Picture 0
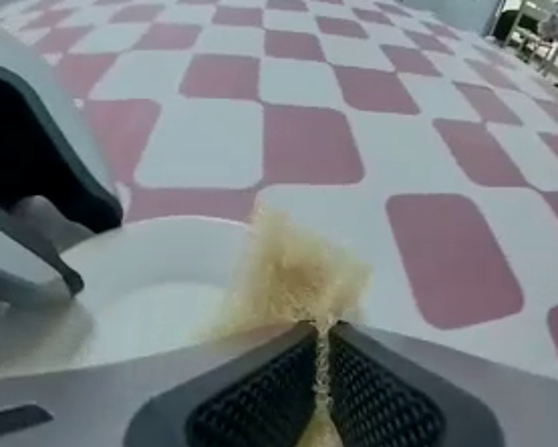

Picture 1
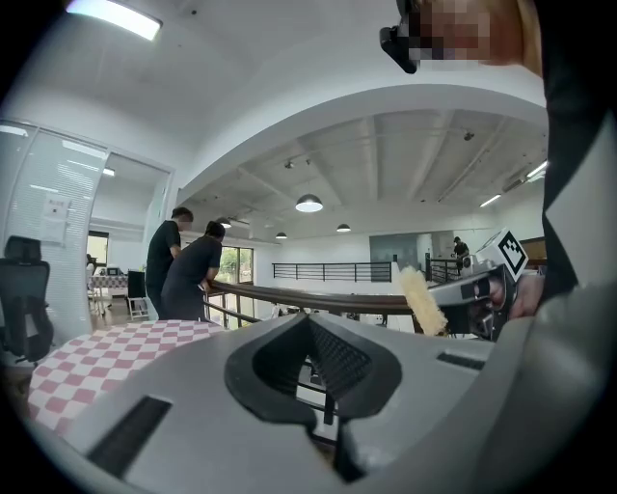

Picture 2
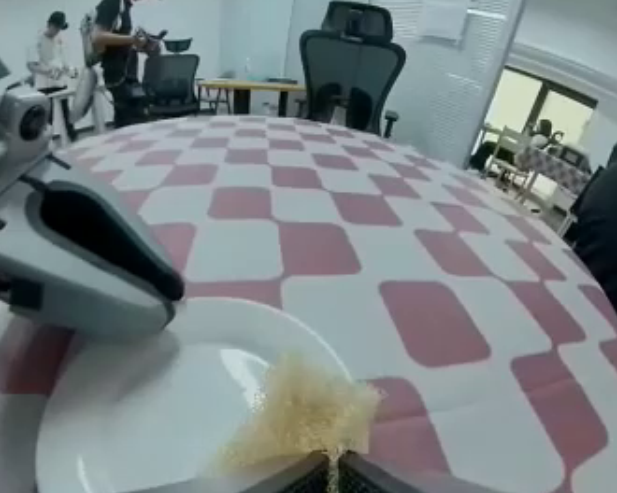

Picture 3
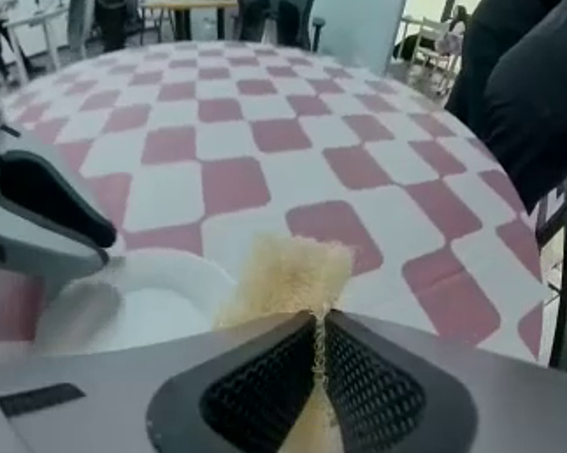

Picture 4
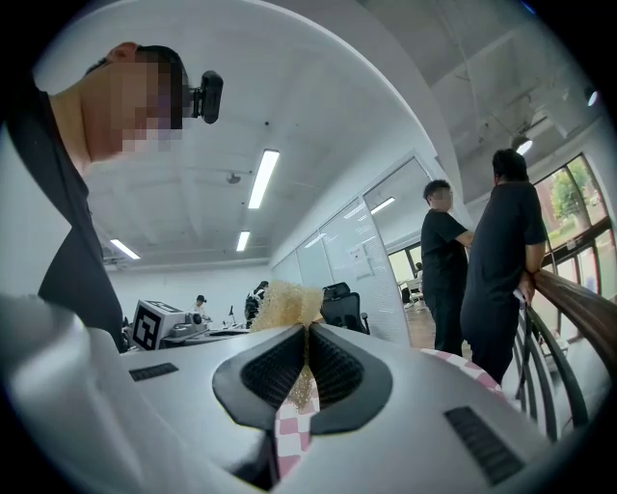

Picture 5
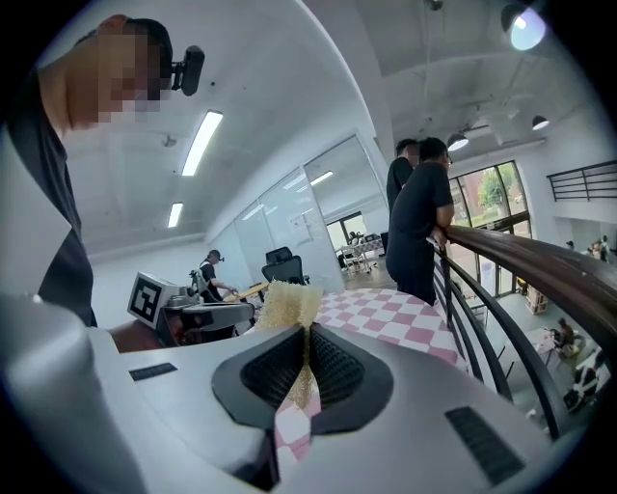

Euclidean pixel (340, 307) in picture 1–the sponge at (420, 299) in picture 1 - 540 millimetres
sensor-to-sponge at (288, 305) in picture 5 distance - 122 millimetres
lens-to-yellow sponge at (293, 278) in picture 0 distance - 128 millimetres
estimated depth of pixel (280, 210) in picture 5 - 2452 millimetres
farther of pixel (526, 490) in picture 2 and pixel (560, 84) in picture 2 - Pixel (560, 84) in picture 2
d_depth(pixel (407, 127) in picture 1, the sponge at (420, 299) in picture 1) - 1853 millimetres
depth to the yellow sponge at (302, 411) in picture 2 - 109 millimetres
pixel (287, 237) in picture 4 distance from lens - 4057 millimetres
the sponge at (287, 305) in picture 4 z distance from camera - 119 millimetres
